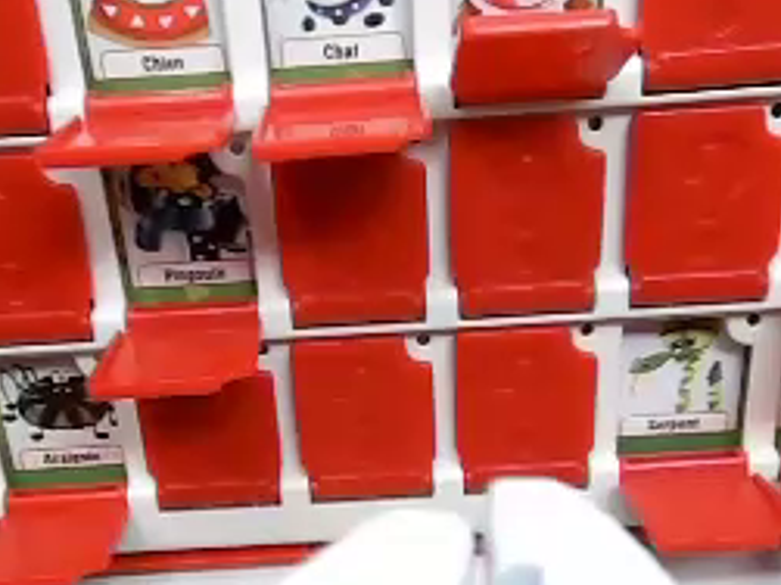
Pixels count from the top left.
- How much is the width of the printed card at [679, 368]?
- 2.4 cm
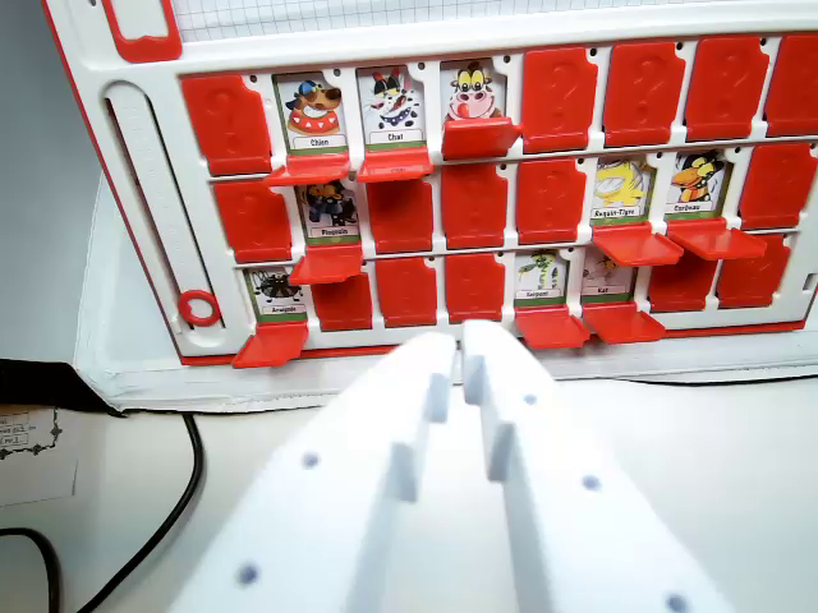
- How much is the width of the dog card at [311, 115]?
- 2.4 cm
